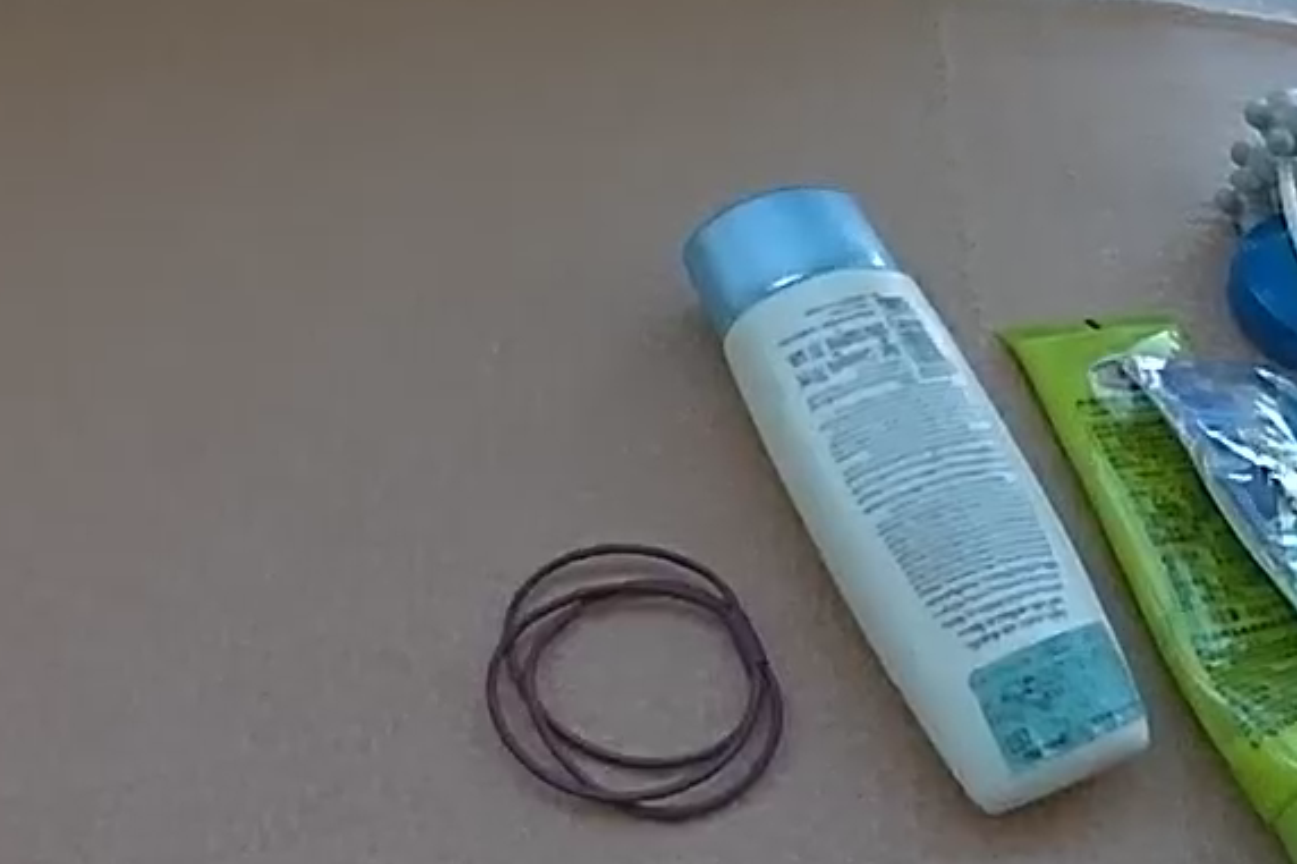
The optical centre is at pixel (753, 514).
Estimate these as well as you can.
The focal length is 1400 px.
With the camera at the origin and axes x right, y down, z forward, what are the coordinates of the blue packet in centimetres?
(10.5, -2.4, 28.6)

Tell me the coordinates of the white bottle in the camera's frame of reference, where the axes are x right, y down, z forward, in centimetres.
(3.3, 0.0, 25.7)

